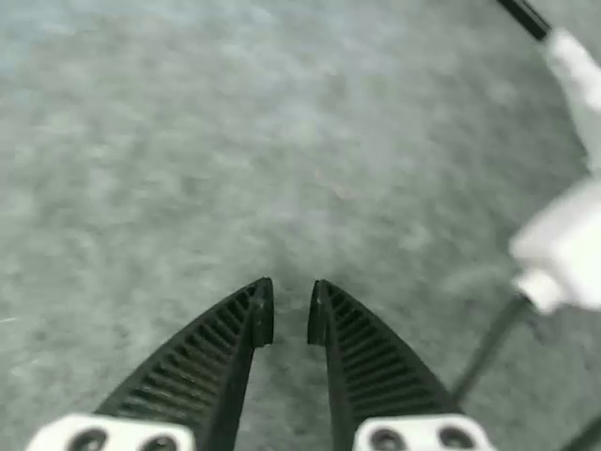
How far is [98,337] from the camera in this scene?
0.120m

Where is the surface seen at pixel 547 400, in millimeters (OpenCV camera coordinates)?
(75, 55, 134)

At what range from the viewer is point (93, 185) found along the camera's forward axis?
11.8 cm

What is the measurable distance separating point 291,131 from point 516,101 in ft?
0.226

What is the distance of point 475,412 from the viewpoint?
0.431ft

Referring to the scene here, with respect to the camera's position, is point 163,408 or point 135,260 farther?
point 135,260

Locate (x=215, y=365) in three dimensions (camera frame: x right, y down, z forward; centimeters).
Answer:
(-2.0, 2.9, 9.0)

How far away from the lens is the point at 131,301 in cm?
12.1

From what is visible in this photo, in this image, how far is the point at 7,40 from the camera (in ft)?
0.373

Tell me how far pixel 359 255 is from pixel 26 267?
0.094 m

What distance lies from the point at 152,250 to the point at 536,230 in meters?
0.107

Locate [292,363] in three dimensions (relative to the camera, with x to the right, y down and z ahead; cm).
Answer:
(-0.5, 4.1, 12.6)

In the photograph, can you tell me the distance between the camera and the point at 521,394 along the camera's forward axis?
0.133 meters

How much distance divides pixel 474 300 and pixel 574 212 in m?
0.037

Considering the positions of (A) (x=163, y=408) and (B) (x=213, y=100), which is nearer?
(A) (x=163, y=408)

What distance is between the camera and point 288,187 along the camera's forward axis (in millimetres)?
123

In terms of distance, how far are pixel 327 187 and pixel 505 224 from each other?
5.6 centimetres

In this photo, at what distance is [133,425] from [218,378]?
1.9 centimetres

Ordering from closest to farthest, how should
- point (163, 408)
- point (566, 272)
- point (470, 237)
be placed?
point (163, 408)
point (566, 272)
point (470, 237)

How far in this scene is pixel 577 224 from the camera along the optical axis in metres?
0.107

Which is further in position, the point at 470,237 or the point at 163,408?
the point at 470,237

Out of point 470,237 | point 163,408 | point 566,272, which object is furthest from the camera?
point 470,237

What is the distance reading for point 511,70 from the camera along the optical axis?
5.04 inches
